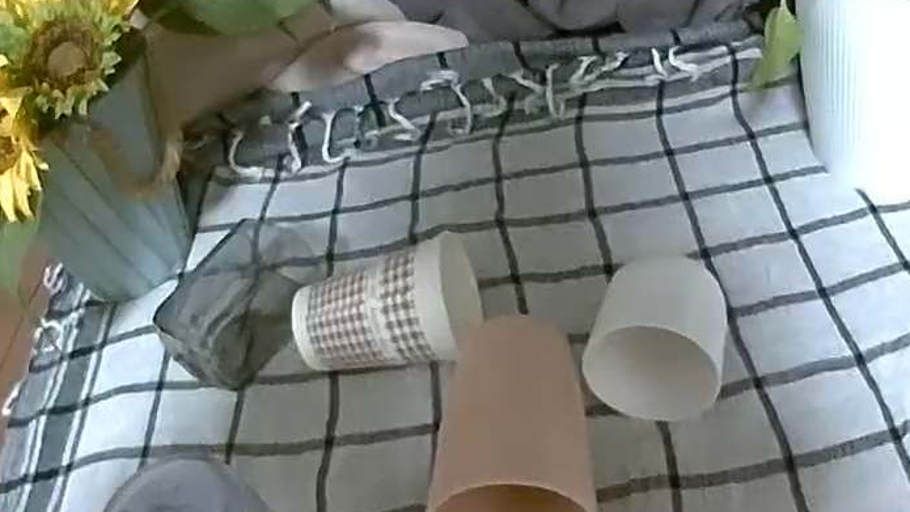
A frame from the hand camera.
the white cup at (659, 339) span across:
62 mm
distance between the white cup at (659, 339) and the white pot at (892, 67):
221 mm
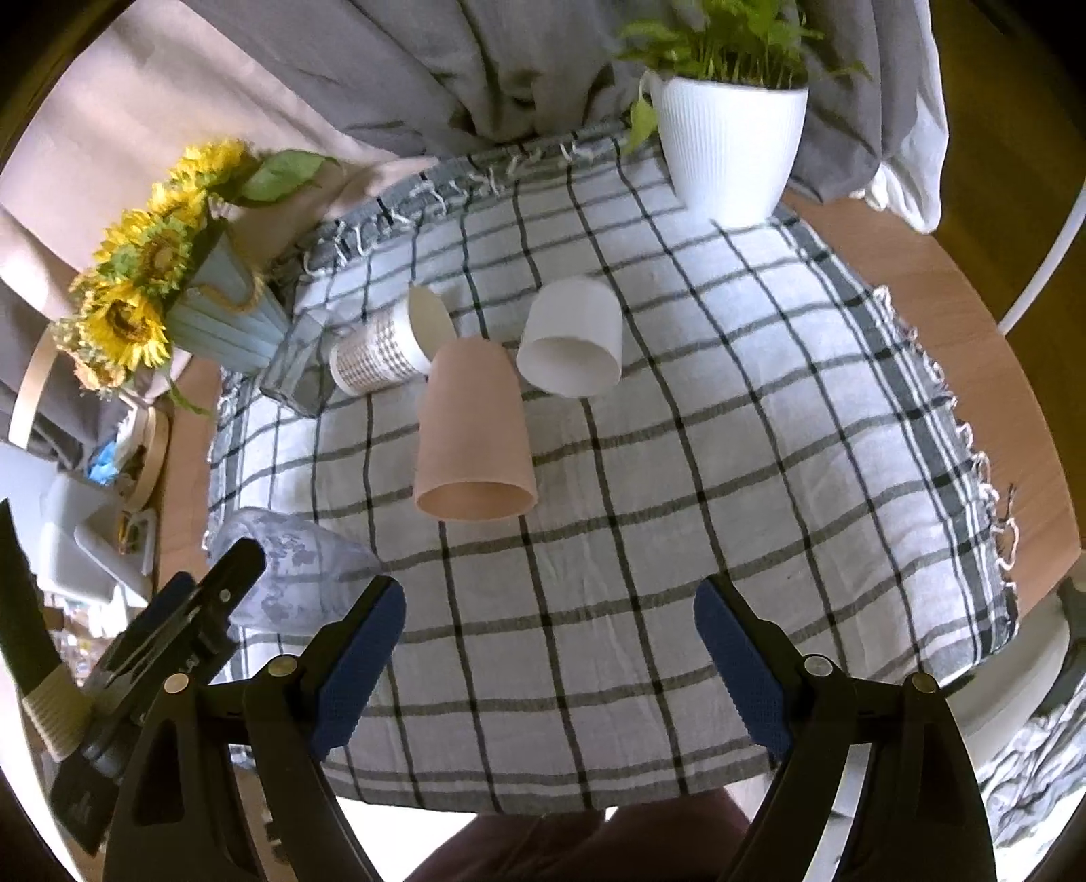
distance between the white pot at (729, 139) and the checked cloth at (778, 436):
236 mm
